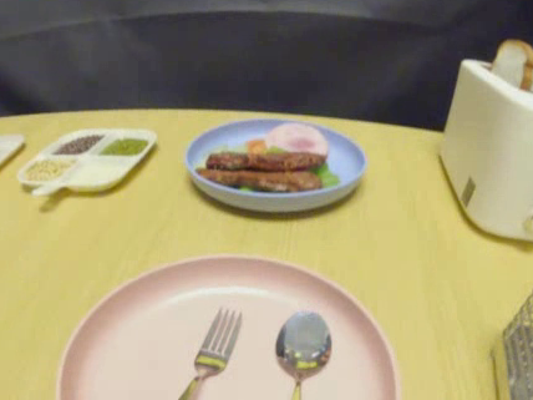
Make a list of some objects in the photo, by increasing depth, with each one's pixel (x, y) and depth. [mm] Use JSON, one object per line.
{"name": "brown meat piece", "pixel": [287, 181], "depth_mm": 369}
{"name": "brown meat piece", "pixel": [268, 161], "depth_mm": 393}
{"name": "white divided sauce dish", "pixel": [91, 168], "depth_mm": 414}
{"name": "blue bowl", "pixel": [346, 158], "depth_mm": 463}

